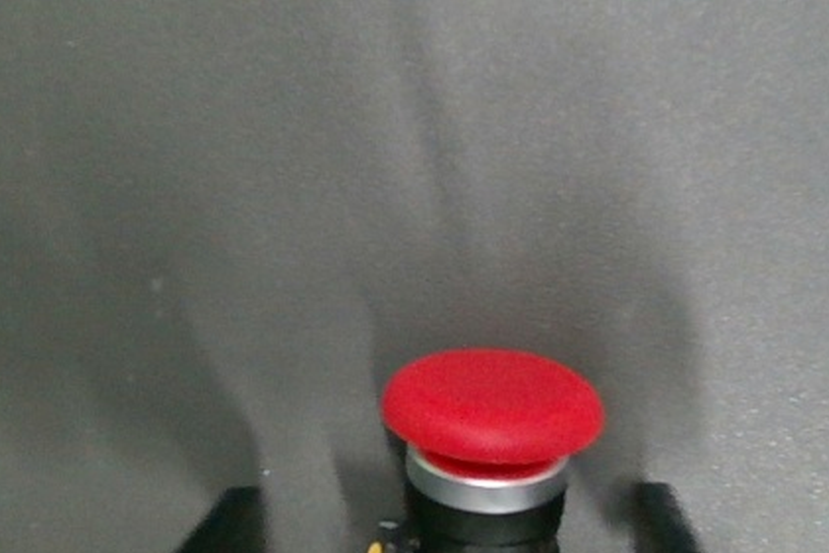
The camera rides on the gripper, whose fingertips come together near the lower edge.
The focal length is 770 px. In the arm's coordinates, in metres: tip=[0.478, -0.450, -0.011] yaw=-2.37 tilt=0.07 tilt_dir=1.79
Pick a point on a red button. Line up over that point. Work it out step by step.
Red button: pixel (479, 508)
Where the gripper would land: (452, 546)
Gap right in the picture ≈ 0.009 m
Gap up in the picture ≈ 0.026 m
Picture right, in the arm's axes = (cos(yaw), sin(yaw)) = (cos(-2.37), sin(-2.37)) = (-0.717, -0.697)
Picture up, in the arm's axes = (-sin(yaw), cos(yaw)) = (0.697, -0.717)
Move = gap right * picture right + gap up * picture up = 0.009 * (-0.717, -0.697) + 0.026 * (0.697, -0.717) = (0.012, -0.025) m
New position = tip + move = (0.478, -0.450) + (0.012, -0.025) = (0.490, -0.475) m
Distance to move = sqrt(0.012^2 + (-0.025)^2) = 0.028 m
Already lined up (within 0.02 m)? 0.028 >= 0.02, so no
